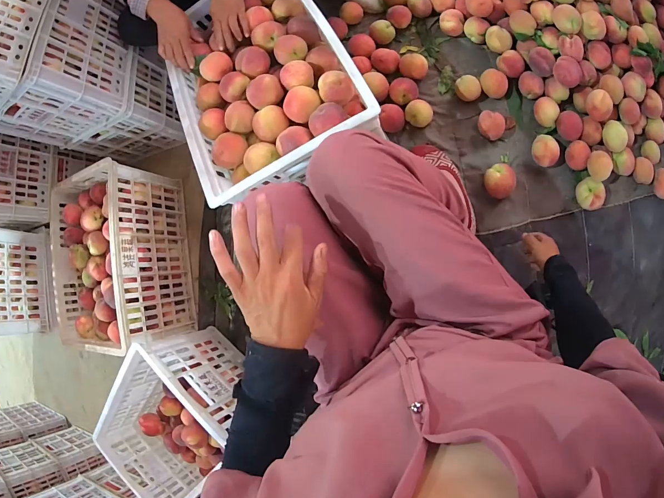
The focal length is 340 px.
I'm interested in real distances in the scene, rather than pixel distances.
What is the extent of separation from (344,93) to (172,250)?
65.3 cm

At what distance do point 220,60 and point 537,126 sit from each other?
0.753 metres

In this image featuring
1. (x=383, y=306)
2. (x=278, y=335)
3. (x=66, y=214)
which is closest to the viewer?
(x=278, y=335)

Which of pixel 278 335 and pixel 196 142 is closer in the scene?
pixel 278 335

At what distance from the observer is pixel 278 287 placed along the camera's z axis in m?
0.327

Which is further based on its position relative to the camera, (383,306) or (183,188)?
(183,188)

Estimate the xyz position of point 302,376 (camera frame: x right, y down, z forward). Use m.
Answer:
(-0.031, 0.149, 0.378)

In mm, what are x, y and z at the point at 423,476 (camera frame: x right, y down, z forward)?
(66, 151, 184)

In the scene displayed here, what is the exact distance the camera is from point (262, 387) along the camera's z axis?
0.335m

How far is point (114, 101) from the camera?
657 millimetres

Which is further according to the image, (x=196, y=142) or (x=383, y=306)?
(x=196, y=142)

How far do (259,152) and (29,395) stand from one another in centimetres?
214.2

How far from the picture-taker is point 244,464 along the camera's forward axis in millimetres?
341

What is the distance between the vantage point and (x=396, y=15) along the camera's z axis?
2.352ft

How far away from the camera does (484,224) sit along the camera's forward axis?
714mm

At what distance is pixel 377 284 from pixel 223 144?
0.397m

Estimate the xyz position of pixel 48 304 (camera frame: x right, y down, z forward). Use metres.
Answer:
(-0.860, 0.198, 0.768)

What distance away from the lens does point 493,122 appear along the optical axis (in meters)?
0.657

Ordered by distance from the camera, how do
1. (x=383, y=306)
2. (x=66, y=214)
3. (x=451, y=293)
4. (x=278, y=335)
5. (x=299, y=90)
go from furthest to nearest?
(x=66, y=214) → (x=299, y=90) → (x=383, y=306) → (x=451, y=293) → (x=278, y=335)

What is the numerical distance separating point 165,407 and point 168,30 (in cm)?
100.3

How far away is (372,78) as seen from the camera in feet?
2.282

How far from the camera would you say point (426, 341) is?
1.201 feet

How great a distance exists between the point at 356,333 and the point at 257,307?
15.6cm
